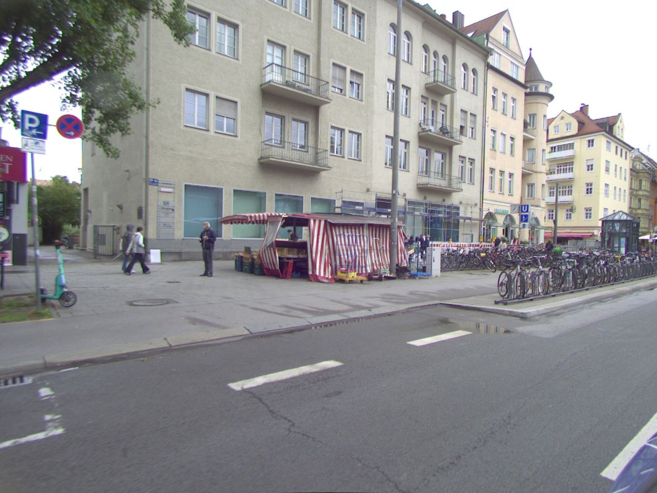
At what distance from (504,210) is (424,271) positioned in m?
29.1

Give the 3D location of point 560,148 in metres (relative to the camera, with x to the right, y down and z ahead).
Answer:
(37.82, -15.42, 65.98)

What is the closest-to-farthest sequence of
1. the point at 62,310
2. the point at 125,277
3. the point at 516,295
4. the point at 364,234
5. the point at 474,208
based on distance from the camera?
the point at 62,310 → the point at 516,295 → the point at 125,277 → the point at 364,234 → the point at 474,208

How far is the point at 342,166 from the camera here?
26373mm

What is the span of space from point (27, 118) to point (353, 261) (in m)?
9.61

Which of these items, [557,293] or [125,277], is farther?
[125,277]

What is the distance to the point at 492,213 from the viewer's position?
40.2 metres

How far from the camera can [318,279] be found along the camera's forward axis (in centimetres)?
1330

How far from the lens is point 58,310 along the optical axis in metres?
7.38

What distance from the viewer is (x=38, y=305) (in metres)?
7.04

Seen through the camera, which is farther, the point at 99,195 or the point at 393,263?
the point at 99,195

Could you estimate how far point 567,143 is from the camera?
67260mm

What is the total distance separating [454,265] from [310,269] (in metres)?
10.6

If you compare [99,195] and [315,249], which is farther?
[99,195]

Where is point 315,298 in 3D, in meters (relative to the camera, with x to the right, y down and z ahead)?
(-0.29, 1.18, 9.78)

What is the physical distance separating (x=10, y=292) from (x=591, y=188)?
2810 inches

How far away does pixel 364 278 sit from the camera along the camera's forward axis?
519 inches

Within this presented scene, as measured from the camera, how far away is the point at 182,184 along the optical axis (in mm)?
19663

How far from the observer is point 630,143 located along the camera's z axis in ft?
223

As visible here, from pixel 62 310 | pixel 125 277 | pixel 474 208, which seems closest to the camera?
pixel 62 310

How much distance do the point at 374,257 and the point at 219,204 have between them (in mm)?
10518

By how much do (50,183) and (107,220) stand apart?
75.5 feet

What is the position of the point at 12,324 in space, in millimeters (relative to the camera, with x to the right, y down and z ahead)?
(-4876, 1161, 6338)
